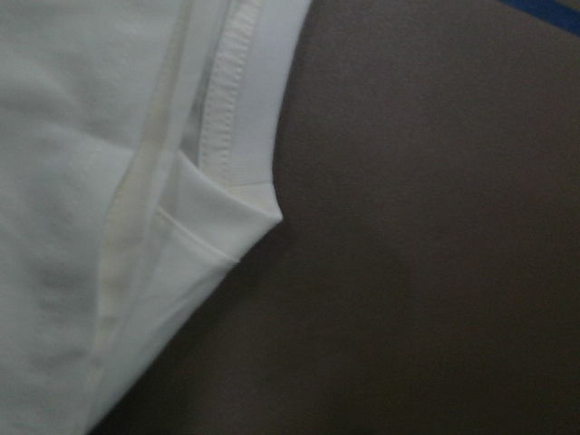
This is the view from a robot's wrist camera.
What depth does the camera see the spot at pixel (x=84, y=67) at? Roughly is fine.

about 15 centimeters

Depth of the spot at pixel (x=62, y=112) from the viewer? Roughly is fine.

about 14 centimeters

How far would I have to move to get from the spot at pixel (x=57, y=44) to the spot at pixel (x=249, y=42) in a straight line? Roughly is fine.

about 7 centimeters

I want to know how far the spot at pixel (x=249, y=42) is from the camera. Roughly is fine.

about 16 centimeters

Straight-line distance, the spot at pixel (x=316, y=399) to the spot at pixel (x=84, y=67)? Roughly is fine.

about 15 centimeters

